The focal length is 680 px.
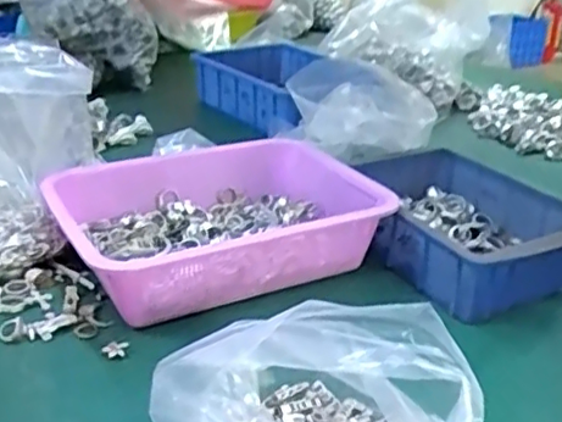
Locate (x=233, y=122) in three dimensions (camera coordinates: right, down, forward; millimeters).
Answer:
(-79, -146, 1133)

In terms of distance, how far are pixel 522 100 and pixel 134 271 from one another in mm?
867

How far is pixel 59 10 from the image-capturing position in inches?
44.99

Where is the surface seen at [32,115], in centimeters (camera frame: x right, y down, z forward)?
(-25.0, -9.6, 68.6)

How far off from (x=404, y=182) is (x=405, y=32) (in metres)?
0.53

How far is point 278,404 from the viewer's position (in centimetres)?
47.0

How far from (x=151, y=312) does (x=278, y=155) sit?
10.58 inches

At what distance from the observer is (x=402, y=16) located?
1.23 meters

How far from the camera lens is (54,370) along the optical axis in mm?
531

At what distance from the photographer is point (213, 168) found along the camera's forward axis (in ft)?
2.46

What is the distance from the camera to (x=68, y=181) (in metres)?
0.67

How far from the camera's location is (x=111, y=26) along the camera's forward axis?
48.26 inches

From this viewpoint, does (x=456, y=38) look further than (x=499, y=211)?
Yes

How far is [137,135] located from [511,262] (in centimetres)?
63.0

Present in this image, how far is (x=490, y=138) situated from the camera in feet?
3.50

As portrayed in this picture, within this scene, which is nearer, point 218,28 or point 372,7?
point 372,7

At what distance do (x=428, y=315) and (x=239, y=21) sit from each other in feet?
4.22

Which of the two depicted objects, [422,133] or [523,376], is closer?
[523,376]

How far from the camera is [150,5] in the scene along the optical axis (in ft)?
5.07

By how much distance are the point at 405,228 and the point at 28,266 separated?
1.171 ft

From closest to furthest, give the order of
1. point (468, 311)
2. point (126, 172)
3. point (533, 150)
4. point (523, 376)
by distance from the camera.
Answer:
1. point (523, 376)
2. point (468, 311)
3. point (126, 172)
4. point (533, 150)

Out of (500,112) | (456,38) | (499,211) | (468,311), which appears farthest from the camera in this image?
(456,38)

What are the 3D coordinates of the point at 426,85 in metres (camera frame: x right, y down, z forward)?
(0.240, -0.207, 1.137)
